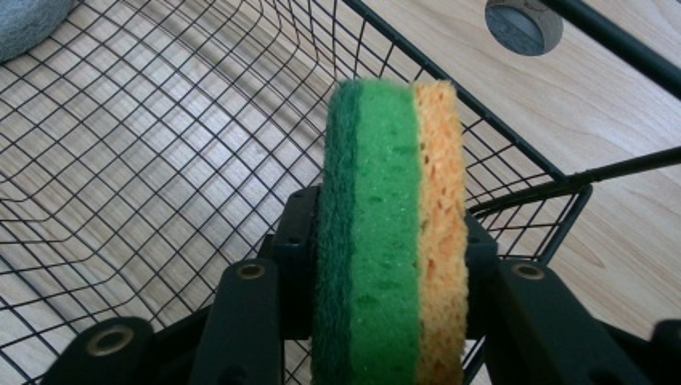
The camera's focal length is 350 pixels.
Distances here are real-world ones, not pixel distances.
The direct distance between the spot at pixel (481,249) and the spot at pixel (493,32) works out to 18.0 centimeters.
Checking the spot at pixel (61,191) against the spot at pixel (493,32), the one with less depth is the spot at pixel (61,191).
The camera is separated from the spot at pixel (481,249) by 7.4 centimeters.
The distance from the camera to the spot at pixel (394,254) is 6.4 centimeters.
The depth of the spot at pixel (39,312) is 15.1 centimeters.
